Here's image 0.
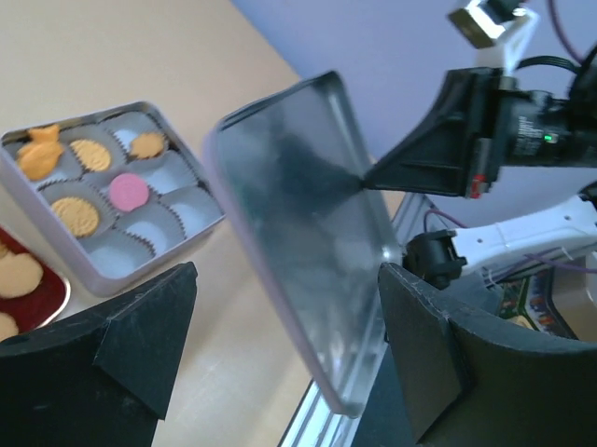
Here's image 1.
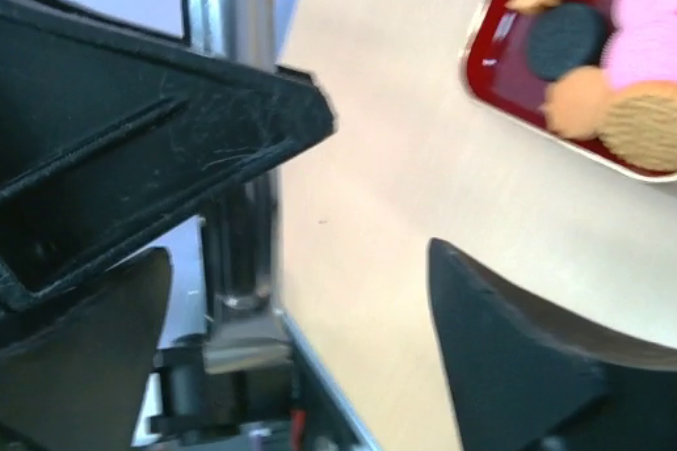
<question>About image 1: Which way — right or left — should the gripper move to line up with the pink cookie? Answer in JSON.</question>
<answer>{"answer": "right"}</answer>
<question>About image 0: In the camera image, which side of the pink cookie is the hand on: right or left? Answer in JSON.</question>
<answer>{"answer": "right"}</answer>
